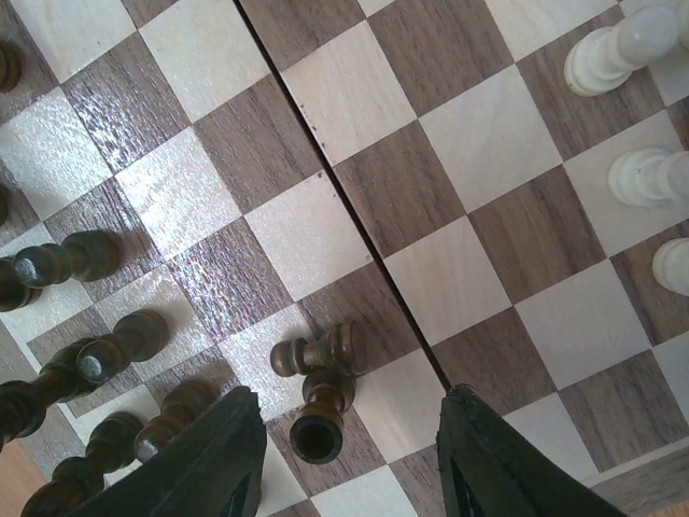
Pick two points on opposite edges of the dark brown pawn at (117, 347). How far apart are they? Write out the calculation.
Actual span ≈ 2.8 cm
Edge pixels: (79, 368), (165, 323)
Span in the image = √((165 − 79)² + (368 − 323)²) = 97 px
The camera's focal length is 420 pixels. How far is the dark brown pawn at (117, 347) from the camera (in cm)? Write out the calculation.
Distance from the camera = focal length × actual span ÷ span in the image = 420 × 2.8 ÷ 97 = 12.1 cm
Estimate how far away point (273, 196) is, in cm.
12.5
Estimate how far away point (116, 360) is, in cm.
11.4
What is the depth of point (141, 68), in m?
0.123
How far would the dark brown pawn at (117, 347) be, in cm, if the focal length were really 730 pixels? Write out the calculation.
Distance from the camera = focal length × actual span ÷ span in the image = 730 × 2.8 ÷ 97 = 21.1 cm
